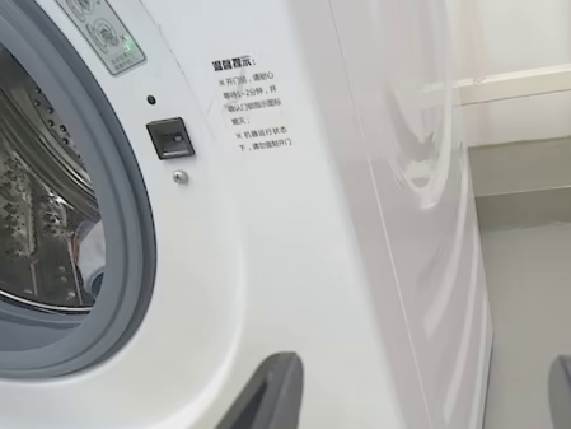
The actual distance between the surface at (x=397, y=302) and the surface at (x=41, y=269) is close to 386 millimetres.
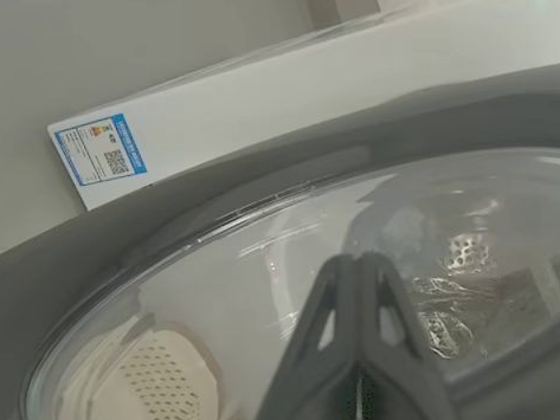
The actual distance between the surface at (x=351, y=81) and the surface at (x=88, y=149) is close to 337 millimetres.
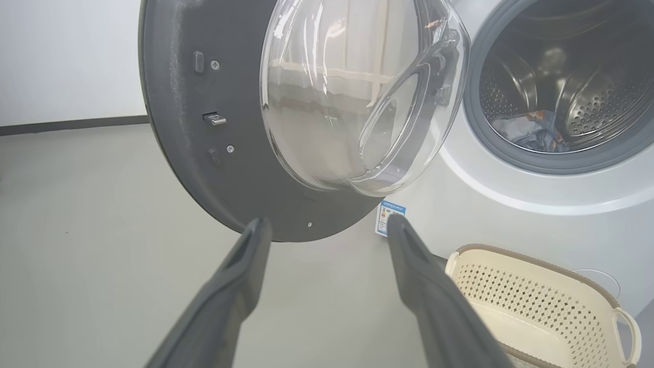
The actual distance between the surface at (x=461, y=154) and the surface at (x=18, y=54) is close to 1927 millimetres.
